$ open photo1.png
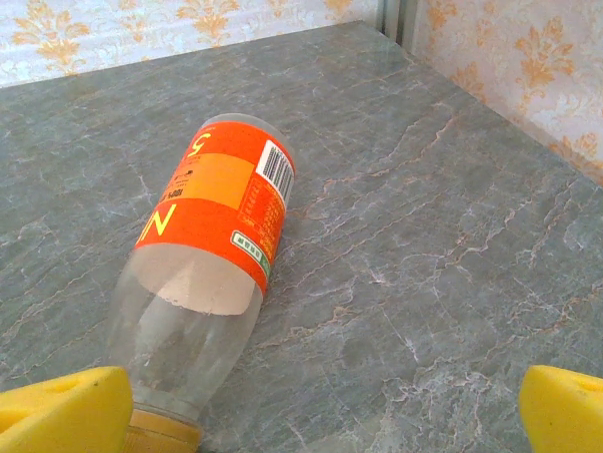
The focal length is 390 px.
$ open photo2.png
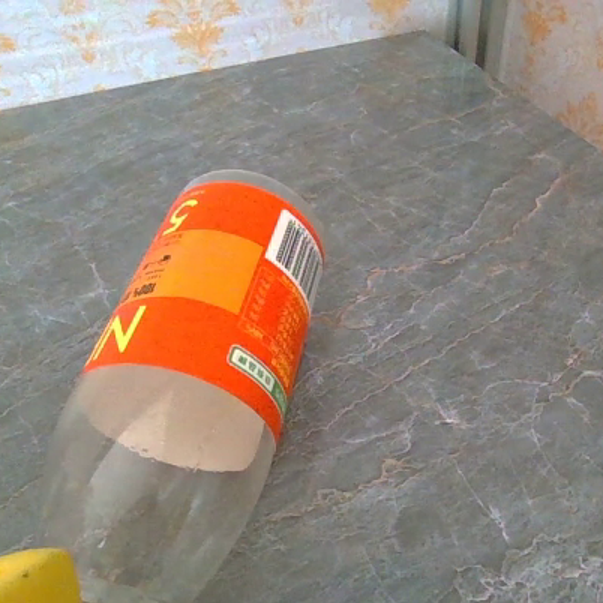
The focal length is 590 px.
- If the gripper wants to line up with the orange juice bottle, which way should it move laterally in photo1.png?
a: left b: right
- a
